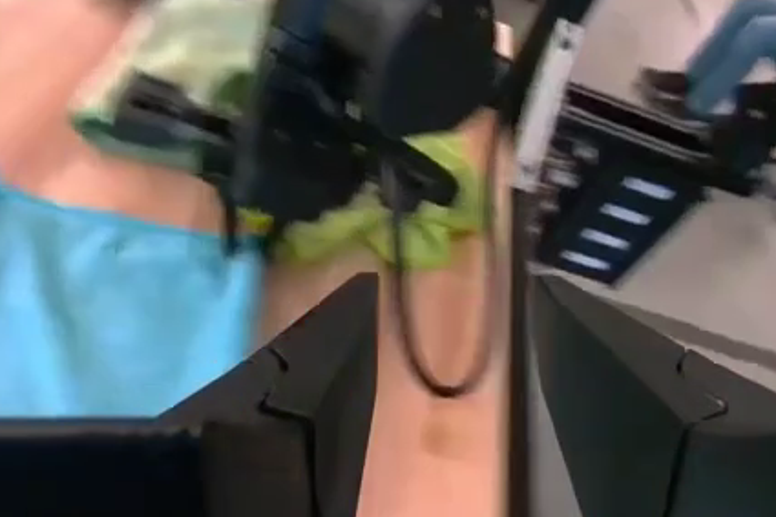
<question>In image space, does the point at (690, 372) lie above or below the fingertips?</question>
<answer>Below.</answer>
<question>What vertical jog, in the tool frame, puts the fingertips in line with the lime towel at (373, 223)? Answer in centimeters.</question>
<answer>10.7 cm down.</answer>
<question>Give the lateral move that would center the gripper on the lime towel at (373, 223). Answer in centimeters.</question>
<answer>3.9 cm to the left.</answer>
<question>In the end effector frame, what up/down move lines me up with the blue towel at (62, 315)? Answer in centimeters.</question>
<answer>11.6 cm down.</answer>
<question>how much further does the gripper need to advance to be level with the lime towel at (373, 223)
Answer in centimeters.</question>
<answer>30.4 cm.</answer>
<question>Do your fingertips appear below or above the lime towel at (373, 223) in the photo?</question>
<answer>Below.</answer>
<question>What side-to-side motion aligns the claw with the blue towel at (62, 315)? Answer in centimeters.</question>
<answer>20.5 cm to the left.</answer>
